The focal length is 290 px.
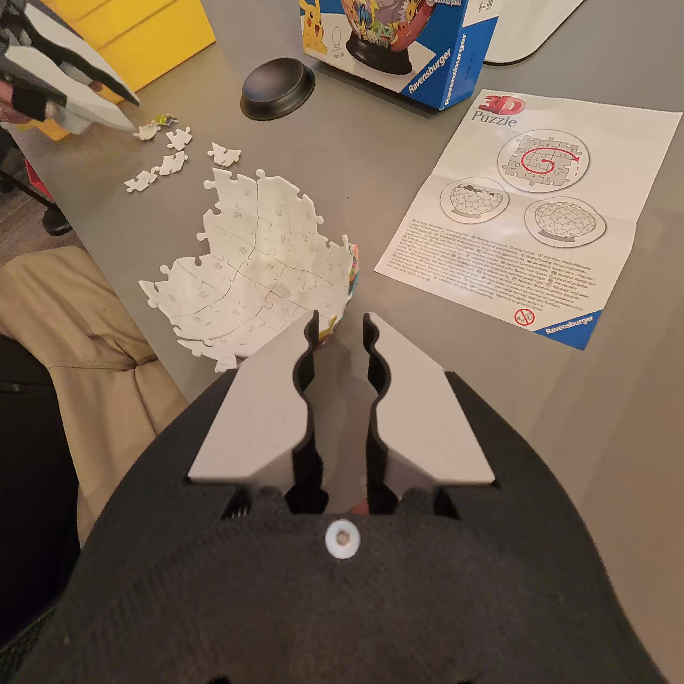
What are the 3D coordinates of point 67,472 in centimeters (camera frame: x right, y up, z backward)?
(-20.4, -9.7, -21.3)

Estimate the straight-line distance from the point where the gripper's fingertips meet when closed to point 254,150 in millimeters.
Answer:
263

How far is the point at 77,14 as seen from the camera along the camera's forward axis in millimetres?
321

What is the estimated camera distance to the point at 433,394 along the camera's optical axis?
0.085 m

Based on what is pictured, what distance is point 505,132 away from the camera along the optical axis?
243 millimetres

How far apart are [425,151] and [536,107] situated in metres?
0.097

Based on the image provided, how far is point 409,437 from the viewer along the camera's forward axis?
0.072 meters

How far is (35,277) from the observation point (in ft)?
1.013

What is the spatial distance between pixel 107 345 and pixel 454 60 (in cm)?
41.3

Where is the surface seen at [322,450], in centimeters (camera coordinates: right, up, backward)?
(-1.3, -7.3, -19.3)

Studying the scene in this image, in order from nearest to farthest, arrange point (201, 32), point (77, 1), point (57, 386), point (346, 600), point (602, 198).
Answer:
point (346, 600) → point (602, 198) → point (57, 386) → point (77, 1) → point (201, 32)

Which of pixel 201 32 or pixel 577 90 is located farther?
pixel 201 32

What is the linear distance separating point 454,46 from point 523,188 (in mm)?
119

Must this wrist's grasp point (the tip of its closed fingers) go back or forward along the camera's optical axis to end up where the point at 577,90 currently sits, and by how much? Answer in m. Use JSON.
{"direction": "forward", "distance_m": 0.091}

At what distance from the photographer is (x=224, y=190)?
20.3 centimetres

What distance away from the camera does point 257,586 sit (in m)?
0.044

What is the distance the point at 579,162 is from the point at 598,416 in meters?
0.192

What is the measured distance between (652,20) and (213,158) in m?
0.426

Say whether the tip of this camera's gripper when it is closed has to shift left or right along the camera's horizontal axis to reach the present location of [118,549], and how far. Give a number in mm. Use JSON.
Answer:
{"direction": "left", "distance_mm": 40}

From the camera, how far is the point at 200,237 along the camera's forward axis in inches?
8.52

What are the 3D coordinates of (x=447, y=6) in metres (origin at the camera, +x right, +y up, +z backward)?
(0.076, 0.241, -0.206)

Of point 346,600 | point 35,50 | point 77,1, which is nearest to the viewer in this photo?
point 346,600

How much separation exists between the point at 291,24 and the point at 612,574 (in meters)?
0.609

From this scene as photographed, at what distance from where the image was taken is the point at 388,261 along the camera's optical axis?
230 mm

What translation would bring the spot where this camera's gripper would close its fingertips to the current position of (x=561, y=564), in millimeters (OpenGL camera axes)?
(38, -53, 103)

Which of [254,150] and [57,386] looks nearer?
[57,386]

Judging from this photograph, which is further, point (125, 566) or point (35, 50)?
point (35, 50)
